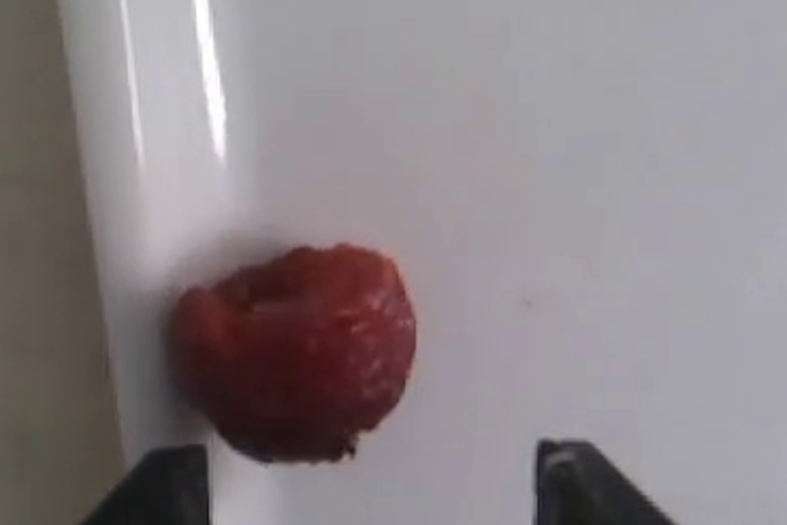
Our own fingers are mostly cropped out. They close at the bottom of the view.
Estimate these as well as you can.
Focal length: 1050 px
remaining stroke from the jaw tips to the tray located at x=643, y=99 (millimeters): 36
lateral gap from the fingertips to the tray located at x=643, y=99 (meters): right by 0.036
